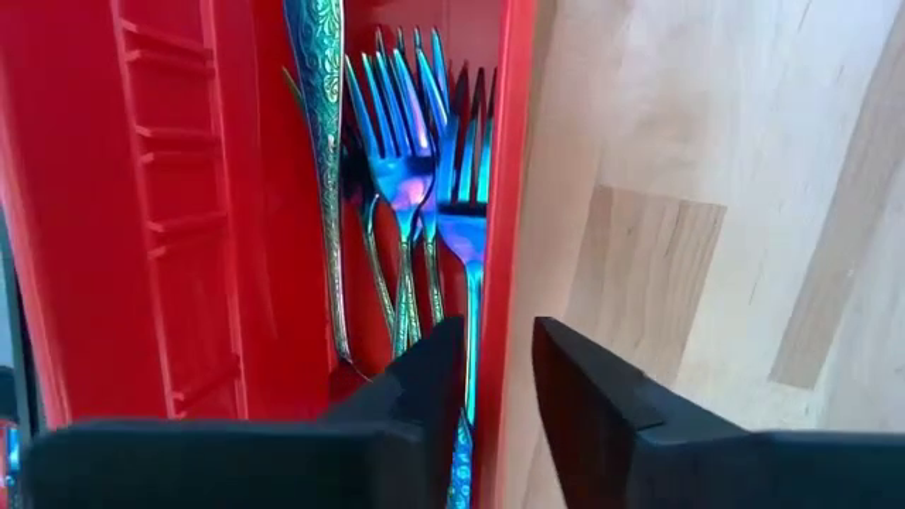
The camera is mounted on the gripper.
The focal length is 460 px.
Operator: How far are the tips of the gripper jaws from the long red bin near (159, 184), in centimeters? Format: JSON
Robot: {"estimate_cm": 9.5}
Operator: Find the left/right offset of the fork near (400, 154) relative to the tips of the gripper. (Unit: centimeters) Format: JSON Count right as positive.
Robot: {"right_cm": -3.1}
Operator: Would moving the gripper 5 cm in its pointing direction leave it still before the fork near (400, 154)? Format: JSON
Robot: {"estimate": true}
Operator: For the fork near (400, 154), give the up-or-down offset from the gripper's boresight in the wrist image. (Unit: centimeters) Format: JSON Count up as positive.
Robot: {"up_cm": 3.4}
